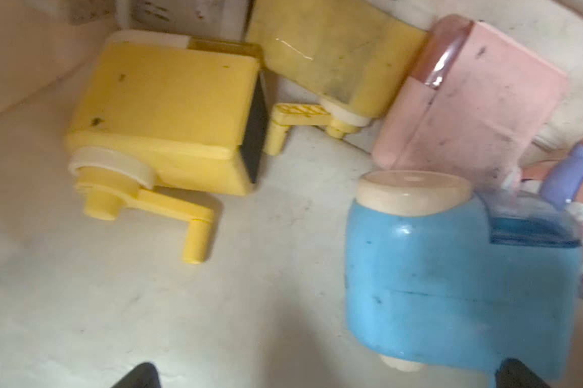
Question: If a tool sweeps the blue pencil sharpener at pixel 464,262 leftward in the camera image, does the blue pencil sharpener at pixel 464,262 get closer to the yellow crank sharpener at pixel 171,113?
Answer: yes

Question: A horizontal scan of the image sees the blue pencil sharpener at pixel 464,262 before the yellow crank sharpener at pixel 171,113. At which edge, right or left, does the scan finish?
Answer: left

